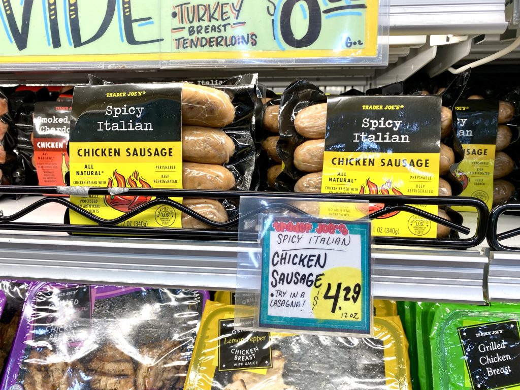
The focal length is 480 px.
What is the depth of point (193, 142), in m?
0.372
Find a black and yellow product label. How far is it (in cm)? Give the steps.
Pixel: (126, 149)
Endpoints: (126, 85), (126, 225)
Size in the image = 225 - 85 = 140 px
Actual size ≈ 10.7 cm
Depth = focal length * actual size / size in the image = 480 * 10.7 / 140 = 36.7 cm
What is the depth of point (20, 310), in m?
0.524
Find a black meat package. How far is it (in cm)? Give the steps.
Pixel: (372, 147)
Endpoints: (280, 130), (458, 164)
Size in the image = sqrt((458 - 280)^2 + (164 - 130)^2) = 181 px
Actual size ≈ 13.6 cm
Depth = focal length * actual size / size in the image = 480 * 13.6 / 181 = 36.1 cm
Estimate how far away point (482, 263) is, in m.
0.308
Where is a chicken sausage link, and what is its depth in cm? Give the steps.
Pixel: (206, 145)
Endpoints: (182, 139), (234, 151)
Size in the image = sqrt((234 - 182)^2 + (151 - 139)^2) = 53 px
Actual size ≈ 4.1 cm
Depth = focal length * actual size / size in the image = 480 * 4.1 / 53 = 37.1 cm
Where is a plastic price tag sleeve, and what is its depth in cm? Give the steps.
Pixel: (304, 266)
Endpoints: (240, 201), (371, 333)
Size in the image = sqrt((371 - 240)^2 + (333 - 201)^2) = 186 px
Actual size ≈ 11.8 cm
Depth = focal length * actual size / size in the image = 480 * 11.8 / 186 = 30.5 cm
